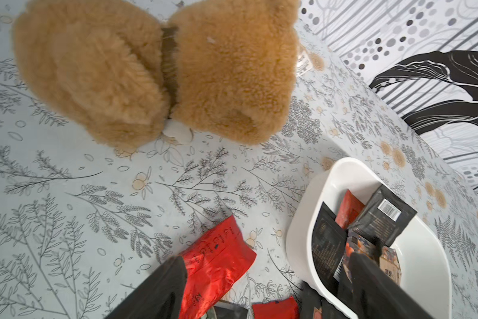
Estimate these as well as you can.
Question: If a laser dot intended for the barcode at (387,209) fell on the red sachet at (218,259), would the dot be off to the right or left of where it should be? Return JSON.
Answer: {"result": "left"}

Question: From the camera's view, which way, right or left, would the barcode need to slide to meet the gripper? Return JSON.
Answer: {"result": "left"}

